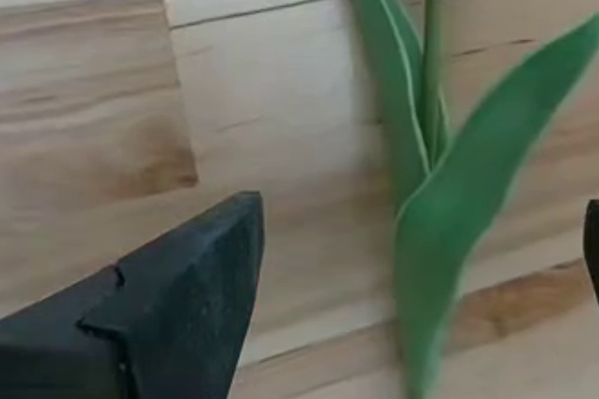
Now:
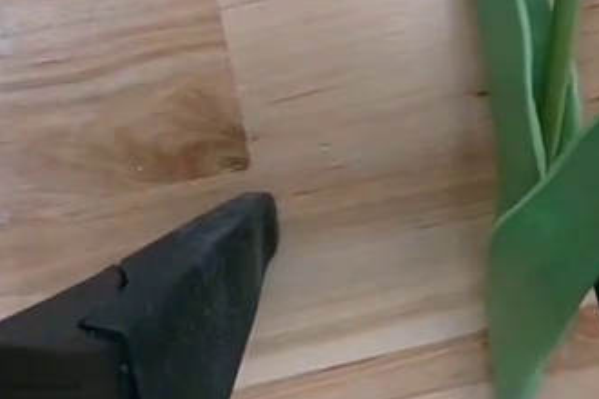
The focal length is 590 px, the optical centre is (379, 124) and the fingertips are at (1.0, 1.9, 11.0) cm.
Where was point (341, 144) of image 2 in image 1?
[271, 163]
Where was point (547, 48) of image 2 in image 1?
[422, 80]
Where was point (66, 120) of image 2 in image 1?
[46, 147]
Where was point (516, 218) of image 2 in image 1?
[415, 204]
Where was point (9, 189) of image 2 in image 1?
out of view
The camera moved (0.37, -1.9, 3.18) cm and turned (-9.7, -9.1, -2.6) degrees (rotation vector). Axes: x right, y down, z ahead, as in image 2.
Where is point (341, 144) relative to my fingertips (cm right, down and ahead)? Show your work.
Match in image 1: (271, 163)
Lens distortion: small
With the camera's turn undone = (271, 163) rotated by (9.7, 9.1, 2.6) degrees = (366, 60)
Shift in y = 60 − 144 = -84 px
Pixels from centre = 60 − 124 = -64 px
Depth = (focal length × move down − pixels from centre × move ahead) ÷ shift = (590 × (-1.9) − (-64) × 3.18) ÷ (-84) = (-1121 − (-203.52)) ÷ (-84) = -917.48 ÷ (-84) = 10.9 cm
Right of the camera = (x − centre x) × depth ÷ focal length = (341 − 379) × 10.9 ÷ 590 = -0.7 cm
Down from the camera = (y − centre y) × depth ÷ focal length = (144 − 124) × 10.9 ÷ 590 = 0.4 cm
Offset = (right, down, depth) − fingertips = (-0.7, 0.4, 10.9) − (1.0, 1.9, 11.0) = (-1.7, -1.5, -0.1) cm
Between the fingers? maybe
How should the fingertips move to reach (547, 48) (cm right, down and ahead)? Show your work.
Match in image 1: (422, 80)
Lens distortion: small
With the camera's turn undone = (422, 80) rotated by (9.7, 9.1, 2.6) degrees = (525, -21)
Shift in y = -21 − 48 = -69 px
Pixels from centre = -21 − 124 = -145 px
Depth = (focal length × move down − pixels from centre × move ahead) ÷ shift = (590 × (-1.9) − (-145) × 3.18) ÷ (-69) = (-1121 − (-461.1)) ÷ (-69) = -659.9 ÷ (-69) = 9.6 cm
Right of the camera = (x − centre x) × depth ÷ focal length = (547 − 379) × 9.6 ÷ 590 = 2.7 cm
Down from the camera = (y − centre y) × depth ÷ focal length = (48 − 124) × 9.6 ÷ 590 = -1.2 cm
Offset = (right, down, depth) − fingertips = (2.7, -1.2, 9.6) − (1.0, 1.9, 11.0) = (1.7, -3.1, -1.4) cm
Between the fingers? no
